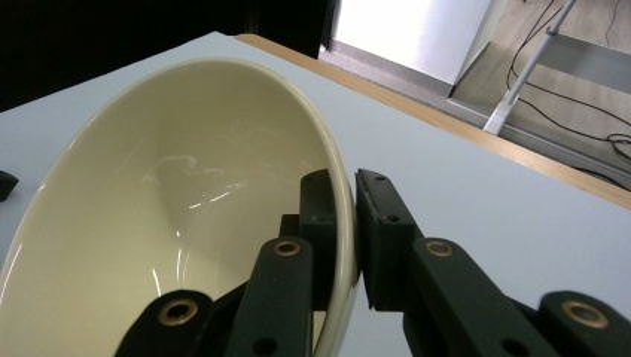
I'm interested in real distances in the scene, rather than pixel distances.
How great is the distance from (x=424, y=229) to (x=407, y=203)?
0.029 m

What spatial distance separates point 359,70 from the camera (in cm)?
191.4

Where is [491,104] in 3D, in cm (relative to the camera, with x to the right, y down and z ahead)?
(96.1, -39.8, 174.8)

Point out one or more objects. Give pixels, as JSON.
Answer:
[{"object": "bowl", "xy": [171, 207]}]

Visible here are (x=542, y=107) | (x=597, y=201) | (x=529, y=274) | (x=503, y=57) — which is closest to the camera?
(x=529, y=274)

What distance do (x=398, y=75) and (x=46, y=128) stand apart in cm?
179.8

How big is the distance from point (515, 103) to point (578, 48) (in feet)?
1.252

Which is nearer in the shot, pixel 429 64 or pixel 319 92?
pixel 319 92

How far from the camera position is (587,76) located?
1.502m

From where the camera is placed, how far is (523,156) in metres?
0.377

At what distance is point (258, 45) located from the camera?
522mm

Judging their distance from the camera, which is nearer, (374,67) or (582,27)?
(374,67)

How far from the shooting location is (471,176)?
1.059 feet

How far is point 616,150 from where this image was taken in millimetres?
1573

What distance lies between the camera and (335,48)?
1.990 m

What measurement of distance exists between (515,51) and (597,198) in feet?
8.162

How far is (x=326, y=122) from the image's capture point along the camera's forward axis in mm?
361

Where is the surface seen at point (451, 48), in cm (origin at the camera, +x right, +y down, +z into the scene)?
(69.1, -65.7, 162.7)
